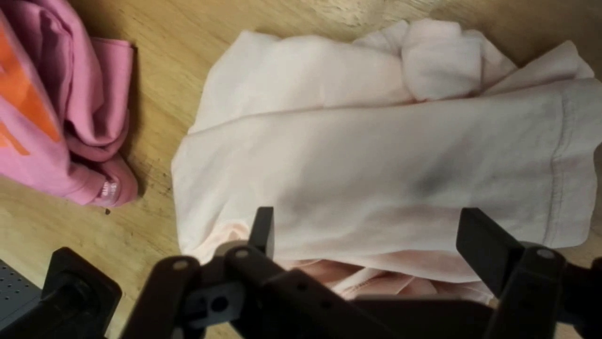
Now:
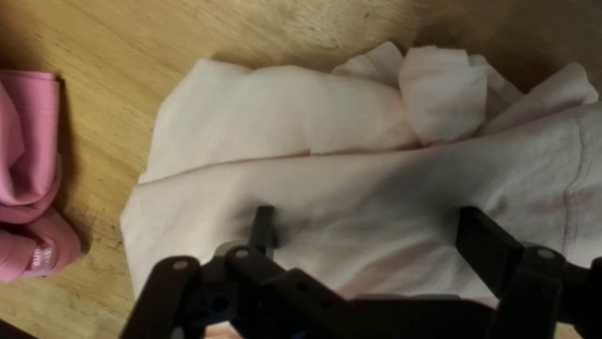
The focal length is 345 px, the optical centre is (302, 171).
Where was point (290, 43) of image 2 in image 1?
[319, 20]
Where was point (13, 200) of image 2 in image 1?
[93, 139]
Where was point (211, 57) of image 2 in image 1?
[253, 30]
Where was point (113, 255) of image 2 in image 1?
[163, 200]
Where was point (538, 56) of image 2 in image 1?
[538, 36]
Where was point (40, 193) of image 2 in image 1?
[112, 137]
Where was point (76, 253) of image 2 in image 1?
[134, 193]
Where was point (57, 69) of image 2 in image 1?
[132, 39]
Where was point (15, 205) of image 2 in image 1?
[93, 146]
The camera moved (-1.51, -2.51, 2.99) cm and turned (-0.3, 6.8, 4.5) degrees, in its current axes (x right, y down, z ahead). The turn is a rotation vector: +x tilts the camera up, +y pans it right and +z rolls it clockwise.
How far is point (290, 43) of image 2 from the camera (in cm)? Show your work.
Match in image 1: (319, 20)
Lens distortion: small
Corrected for the turn = (319, 20) rotated by (0.3, -6.8, -4.5) degrees = (266, 18)
Shift in y = 18 − 43 = -25 px
Pixels from centre = 18 − 171 = -153 px
Depth = (focal length × move down − pixels from centre × move ahead) ÷ shift = (345 × (-2.51) − (-153) × 2.99) ÷ (-25) = (-865.95 − (-457.47)) ÷ (-25) = -408.48 ÷ (-25) = 16.3 cm
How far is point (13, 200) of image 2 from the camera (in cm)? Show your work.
Match in image 1: (93, 139)
Lens distortion: small
Corrected for the turn = (93, 139) rotated by (0.3, -6.8, -4.5) degrees = (30, 154)
Shift in y = 154 − 200 = -46 px
Pixels from centre = 154 − 171 = -17 px
Depth = (focal length × move down − pixels from centre × move ahead) ÷ shift = (345 × (-2.51) − (-17) × 2.99) ÷ (-46) = (-865.95 − (-50.83)) ÷ (-46) = -815.12 ÷ (-46) = 17.7 cm
